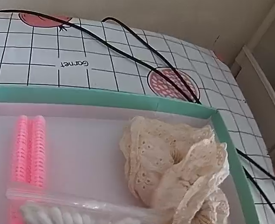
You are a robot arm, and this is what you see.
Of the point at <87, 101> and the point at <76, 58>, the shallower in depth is the point at <87, 101>.
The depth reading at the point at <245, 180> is twenty-one centimetres.
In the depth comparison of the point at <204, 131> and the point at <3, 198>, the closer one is the point at <3, 198>.
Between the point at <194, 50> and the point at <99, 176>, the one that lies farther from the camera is the point at <194, 50>.
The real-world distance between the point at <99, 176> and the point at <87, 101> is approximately six centimetres.
